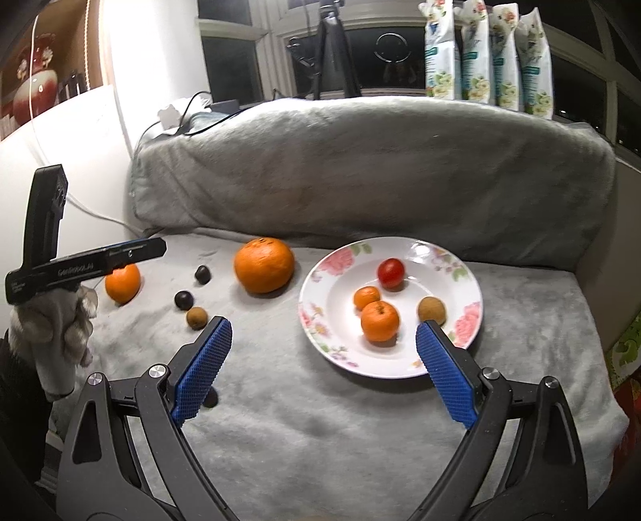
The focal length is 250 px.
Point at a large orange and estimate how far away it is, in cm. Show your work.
Location: (263, 265)
Edges: (235, 274), (293, 255)
Size in pixels = √((293 - 235)² + (274 - 255)²) = 61 px
Actual size ≈ 7.1 cm
Distance from the camera = focal length × actual size / size in pixels = 250 × 7.1 / 61 = 29.1 cm
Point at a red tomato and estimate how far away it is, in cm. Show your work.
Location: (390, 273)
Edges: (385, 260), (397, 286)
Size in pixels = √((397 - 385)² + (286 - 260)²) = 29 px
Actual size ≈ 3.1 cm
Distance from the camera = focal length × actual size / size in pixels = 250 × 3.1 / 29 = 26.7 cm
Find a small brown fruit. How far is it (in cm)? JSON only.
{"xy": [430, 308], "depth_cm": 20.9}
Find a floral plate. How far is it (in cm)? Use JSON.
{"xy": [328, 315], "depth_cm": 23.5}
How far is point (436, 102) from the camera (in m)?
0.203
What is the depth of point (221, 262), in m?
0.355
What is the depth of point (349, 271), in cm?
27.9
